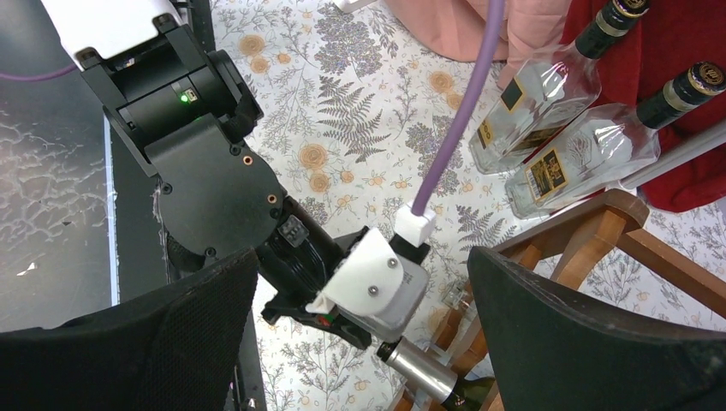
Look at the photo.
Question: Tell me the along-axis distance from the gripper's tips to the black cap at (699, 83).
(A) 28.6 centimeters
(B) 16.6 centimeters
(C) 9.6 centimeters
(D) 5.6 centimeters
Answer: B

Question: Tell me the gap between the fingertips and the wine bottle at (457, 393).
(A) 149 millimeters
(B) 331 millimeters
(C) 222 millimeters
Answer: C

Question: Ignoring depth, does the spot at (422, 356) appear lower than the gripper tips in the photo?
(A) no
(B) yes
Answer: B

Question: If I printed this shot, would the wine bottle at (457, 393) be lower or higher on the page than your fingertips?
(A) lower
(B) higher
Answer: A

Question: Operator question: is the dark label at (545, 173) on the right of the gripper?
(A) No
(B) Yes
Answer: B

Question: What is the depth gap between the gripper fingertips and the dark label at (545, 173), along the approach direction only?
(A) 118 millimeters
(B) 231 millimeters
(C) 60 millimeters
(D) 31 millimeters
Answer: B

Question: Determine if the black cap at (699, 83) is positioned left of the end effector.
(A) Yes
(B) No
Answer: B

